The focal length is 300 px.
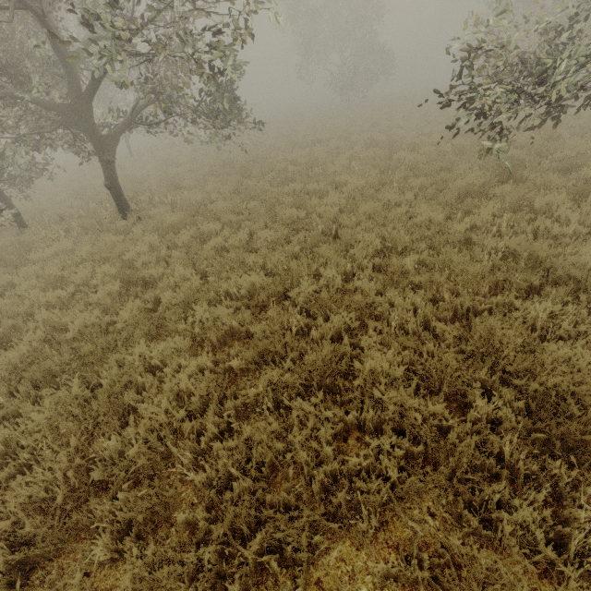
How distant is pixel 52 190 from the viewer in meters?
16.3

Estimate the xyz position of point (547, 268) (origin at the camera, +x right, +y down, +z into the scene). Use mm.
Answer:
(4118, -446, 4836)

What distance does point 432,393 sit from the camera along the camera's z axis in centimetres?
352

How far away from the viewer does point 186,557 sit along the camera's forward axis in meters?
2.44

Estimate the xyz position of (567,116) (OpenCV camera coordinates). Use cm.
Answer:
(1074, -706, 1167)

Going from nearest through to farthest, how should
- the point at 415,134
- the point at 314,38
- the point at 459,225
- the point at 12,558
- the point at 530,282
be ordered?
the point at 12,558
the point at 530,282
the point at 459,225
the point at 415,134
the point at 314,38

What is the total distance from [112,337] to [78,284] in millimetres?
2812

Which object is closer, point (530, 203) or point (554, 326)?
point (554, 326)

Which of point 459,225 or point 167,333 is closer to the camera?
point 167,333

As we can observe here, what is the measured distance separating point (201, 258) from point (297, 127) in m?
20.2

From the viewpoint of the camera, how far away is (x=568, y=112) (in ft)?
43.4

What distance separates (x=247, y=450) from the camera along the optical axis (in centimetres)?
307

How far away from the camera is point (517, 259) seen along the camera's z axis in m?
4.94

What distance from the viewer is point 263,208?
331 inches

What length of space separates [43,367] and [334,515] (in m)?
4.31

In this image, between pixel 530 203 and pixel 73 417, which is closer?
pixel 73 417

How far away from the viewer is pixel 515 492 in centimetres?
266

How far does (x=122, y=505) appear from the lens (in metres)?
2.74

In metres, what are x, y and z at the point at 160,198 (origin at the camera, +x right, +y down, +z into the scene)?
(-5.16, -3.72, 11.27)

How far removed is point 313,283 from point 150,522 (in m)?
3.92

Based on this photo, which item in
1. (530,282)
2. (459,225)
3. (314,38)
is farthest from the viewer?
(314,38)

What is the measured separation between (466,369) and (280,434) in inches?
89.9

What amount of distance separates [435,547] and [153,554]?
7.84ft
